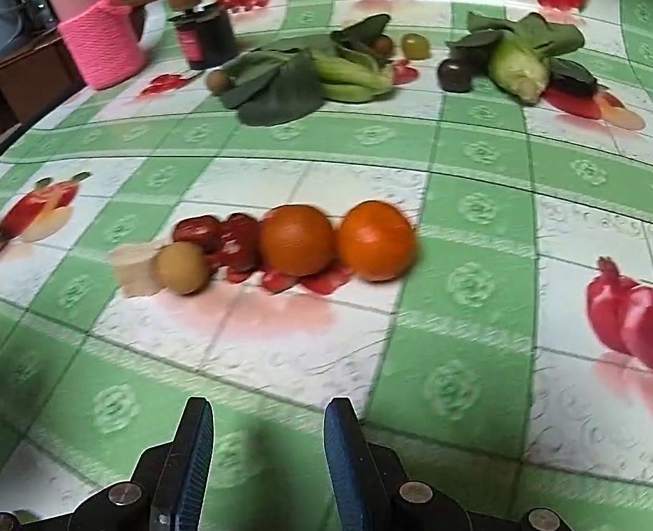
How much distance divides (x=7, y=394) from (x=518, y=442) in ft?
0.75

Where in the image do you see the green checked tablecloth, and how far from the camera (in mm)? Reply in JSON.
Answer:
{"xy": [468, 366], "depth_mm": 153}

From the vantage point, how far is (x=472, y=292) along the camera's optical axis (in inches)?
6.91

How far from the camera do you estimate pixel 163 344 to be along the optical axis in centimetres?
17.6

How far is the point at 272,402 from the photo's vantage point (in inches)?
6.01

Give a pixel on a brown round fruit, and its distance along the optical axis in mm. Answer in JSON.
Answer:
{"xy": [181, 268], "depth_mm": 182}

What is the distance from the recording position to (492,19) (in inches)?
11.82

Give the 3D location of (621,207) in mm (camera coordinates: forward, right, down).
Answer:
(201, 168, -36)

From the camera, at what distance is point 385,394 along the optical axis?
150 mm

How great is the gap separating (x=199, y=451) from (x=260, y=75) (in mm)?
283

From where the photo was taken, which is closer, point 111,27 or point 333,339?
point 333,339

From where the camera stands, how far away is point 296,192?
234 mm

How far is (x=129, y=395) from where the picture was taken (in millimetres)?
160

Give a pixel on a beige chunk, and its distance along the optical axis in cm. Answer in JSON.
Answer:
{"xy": [136, 272], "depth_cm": 18.7}

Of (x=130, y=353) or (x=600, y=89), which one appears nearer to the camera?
(x=130, y=353)

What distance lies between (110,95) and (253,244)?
0.35m

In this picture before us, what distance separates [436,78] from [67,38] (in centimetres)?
39.9

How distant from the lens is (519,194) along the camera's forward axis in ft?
0.70

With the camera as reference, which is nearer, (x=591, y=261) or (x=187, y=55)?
(x=591, y=261)

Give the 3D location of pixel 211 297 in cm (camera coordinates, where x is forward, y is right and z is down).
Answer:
(19.1, -5.2, 1.4)
